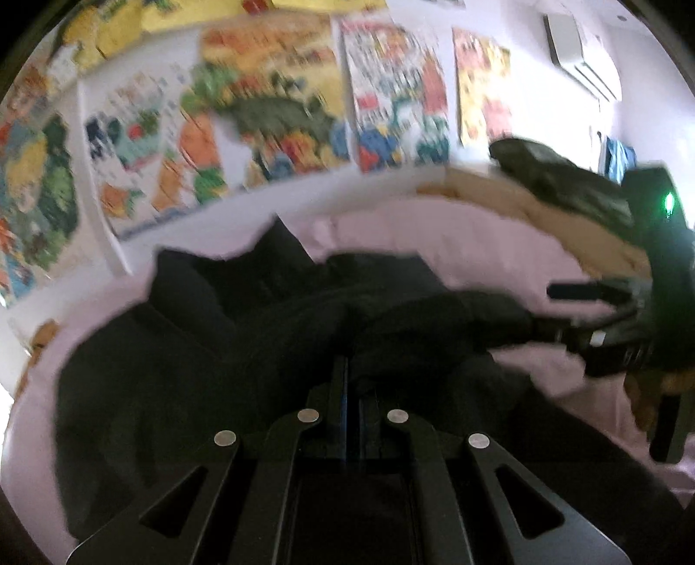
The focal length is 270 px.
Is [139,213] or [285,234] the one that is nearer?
[285,234]

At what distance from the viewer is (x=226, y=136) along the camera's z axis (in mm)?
370

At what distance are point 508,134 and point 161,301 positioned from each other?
2.974ft

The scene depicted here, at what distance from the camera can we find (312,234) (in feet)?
1.46

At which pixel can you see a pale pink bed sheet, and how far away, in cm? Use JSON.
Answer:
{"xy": [413, 235], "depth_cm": 40.0}

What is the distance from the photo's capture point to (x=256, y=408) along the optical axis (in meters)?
0.12

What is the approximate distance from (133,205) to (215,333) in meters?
0.33

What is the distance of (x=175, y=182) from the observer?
36.5 cm

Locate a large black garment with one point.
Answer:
(226, 348)

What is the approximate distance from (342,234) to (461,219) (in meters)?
0.20

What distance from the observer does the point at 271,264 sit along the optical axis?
29.6cm

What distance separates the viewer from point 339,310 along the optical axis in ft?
0.48

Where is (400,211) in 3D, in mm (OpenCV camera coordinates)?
(94, -144, 456)

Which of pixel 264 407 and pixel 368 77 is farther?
pixel 368 77

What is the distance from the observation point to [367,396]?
8.9 centimetres

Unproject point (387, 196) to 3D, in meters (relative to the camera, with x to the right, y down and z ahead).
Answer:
(0.088, -0.214, 0.563)

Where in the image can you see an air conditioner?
(582, 57)

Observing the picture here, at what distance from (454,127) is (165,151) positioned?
2.066 feet

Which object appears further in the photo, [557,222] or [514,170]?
[514,170]

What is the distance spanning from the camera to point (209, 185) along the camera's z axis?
40.2cm
